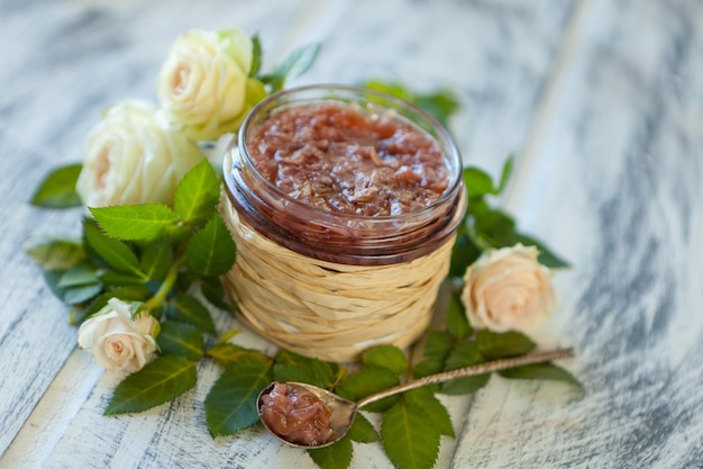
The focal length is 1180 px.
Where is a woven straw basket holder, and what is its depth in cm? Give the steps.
Location: (328, 297)
Edge pixels: (225, 279), (431, 310)
Size in pixels = √((431 - 225)² + (310 - 279)²) = 208 px
Physical size ≈ 7.8 cm
Depth = focal length × physical size / size in pixels = 1180 × 7.8 / 208 = 44.2 cm
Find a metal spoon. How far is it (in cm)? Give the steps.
Location: (352, 407)
Edge pixels: (264, 425), (572, 349)
Size in pixels = √((572 - 264)² + (425 - 349)²) = 317 px
Physical size ≈ 11.5 cm
Depth = focal length × physical size / size in pixels = 1180 × 11.5 / 317 = 42.8 cm
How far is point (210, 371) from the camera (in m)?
0.446
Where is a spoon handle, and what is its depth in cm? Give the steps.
Location: (472, 371)
Edge pixels: (357, 403), (573, 349)
Size in pixels = √((573 - 357)² + (403 - 349)²) = 223 px
Physical size ≈ 8.7 cm
Depth = focal length × physical size / size in pixels = 1180 × 8.7 / 223 = 46.0 cm
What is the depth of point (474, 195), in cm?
49.4
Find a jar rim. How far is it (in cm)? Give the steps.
Location: (357, 92)
Edge pixels: (240, 128), (460, 167)
Size in pixels = √((460 - 240)² + (167 - 128)²) = 223 px
Physical size ≈ 8.7 cm
Depth = focal length × physical size / size in pixels = 1180 × 8.7 / 223 = 46.0 cm
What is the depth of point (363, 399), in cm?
43.3
